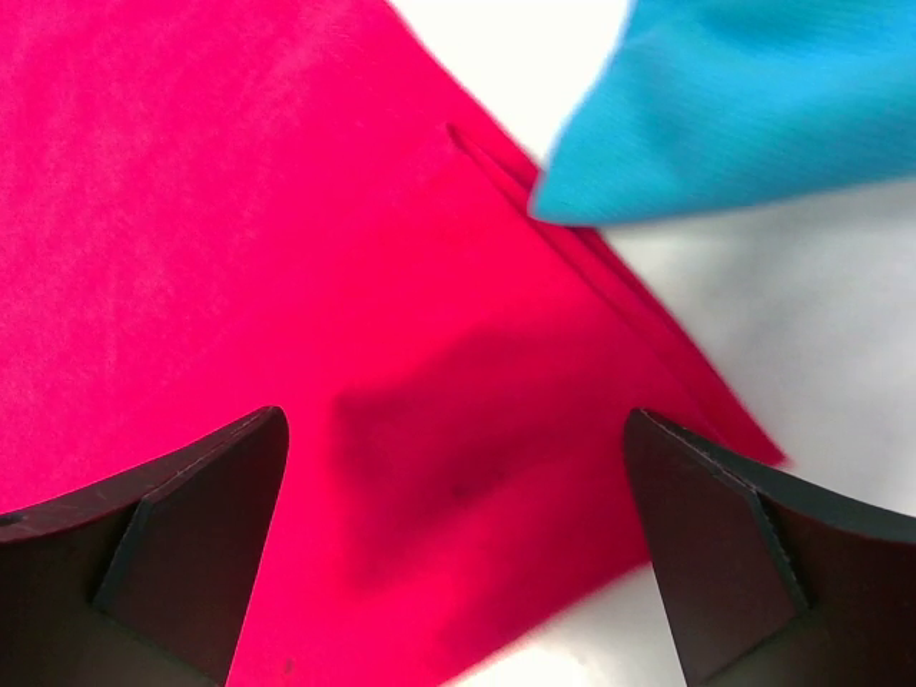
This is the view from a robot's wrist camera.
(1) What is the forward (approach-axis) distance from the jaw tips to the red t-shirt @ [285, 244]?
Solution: 6 centimeters.
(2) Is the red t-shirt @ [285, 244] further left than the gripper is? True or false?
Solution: True.
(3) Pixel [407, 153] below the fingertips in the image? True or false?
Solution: False.
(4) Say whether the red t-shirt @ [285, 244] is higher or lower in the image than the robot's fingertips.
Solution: Higher.
